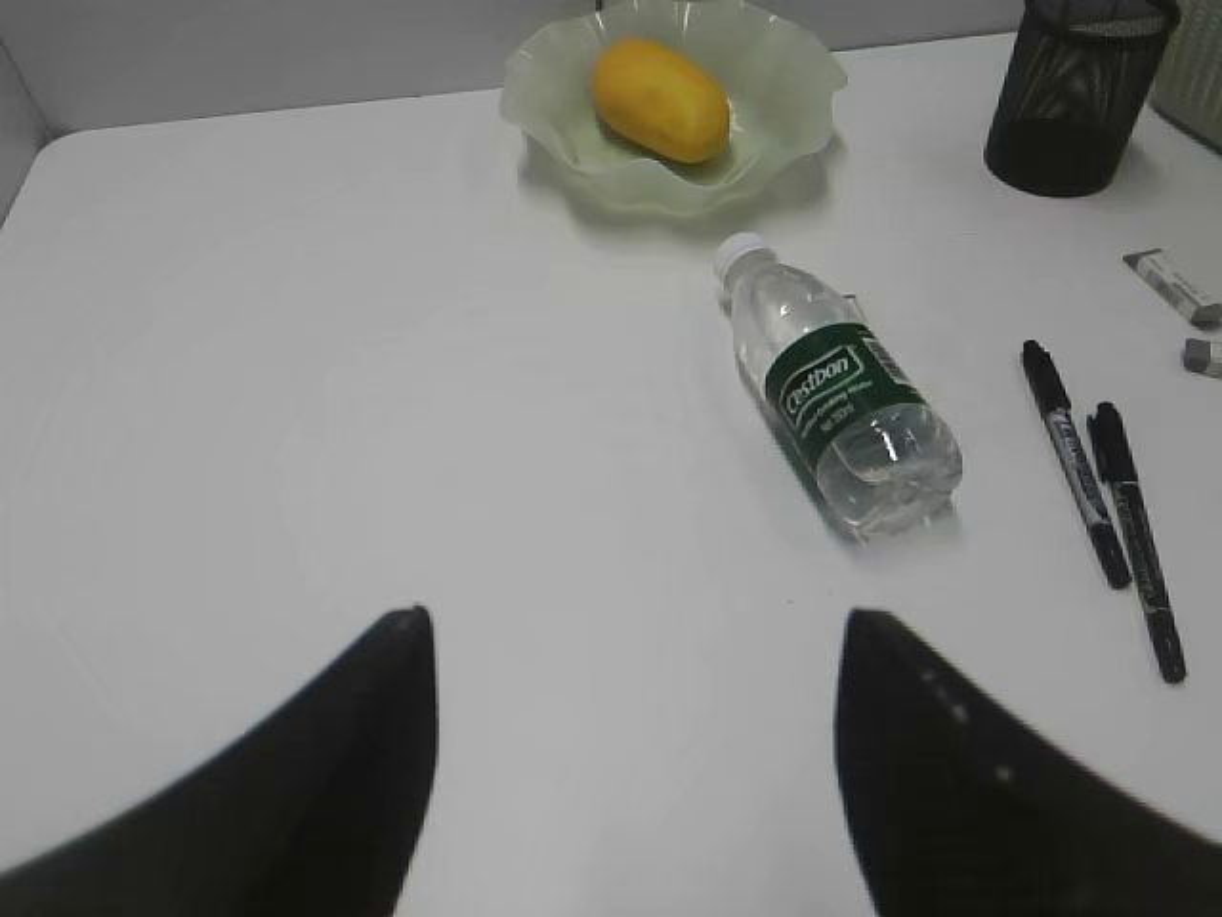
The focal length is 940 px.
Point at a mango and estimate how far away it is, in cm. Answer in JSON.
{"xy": [659, 100], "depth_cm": 57.0}
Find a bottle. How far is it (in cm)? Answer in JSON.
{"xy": [884, 459], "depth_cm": 38.7}
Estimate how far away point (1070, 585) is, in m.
0.396
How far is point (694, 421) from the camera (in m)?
0.466
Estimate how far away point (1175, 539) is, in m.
0.408
